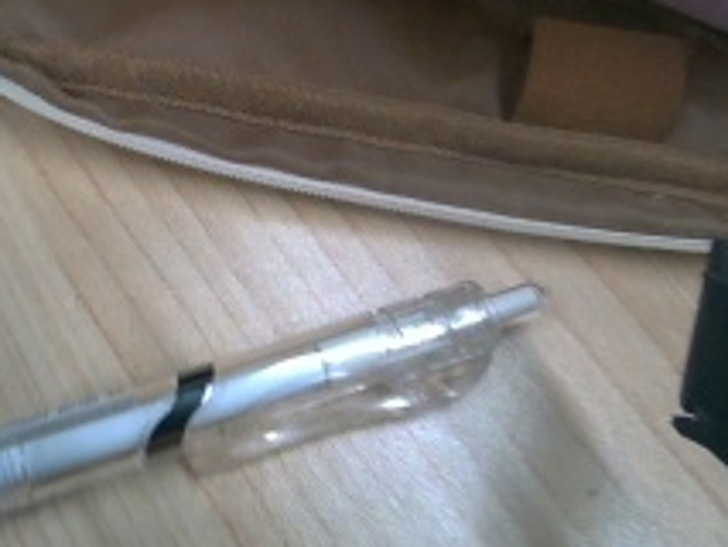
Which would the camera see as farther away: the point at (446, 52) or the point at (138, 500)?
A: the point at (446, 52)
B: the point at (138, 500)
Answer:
A
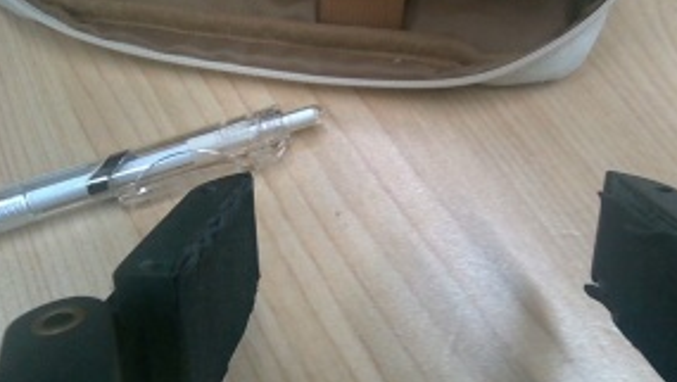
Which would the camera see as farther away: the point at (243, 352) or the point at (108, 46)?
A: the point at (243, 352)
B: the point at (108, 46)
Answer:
B
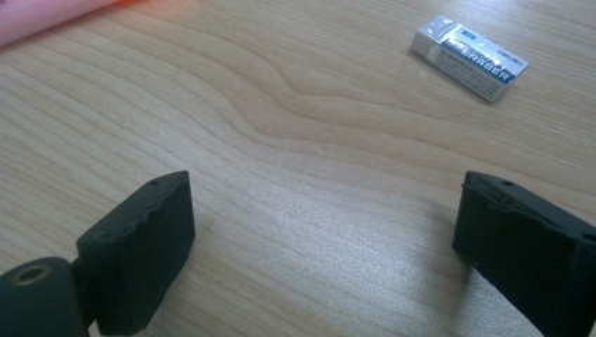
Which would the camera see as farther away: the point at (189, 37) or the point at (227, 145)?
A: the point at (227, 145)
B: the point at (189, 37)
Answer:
B
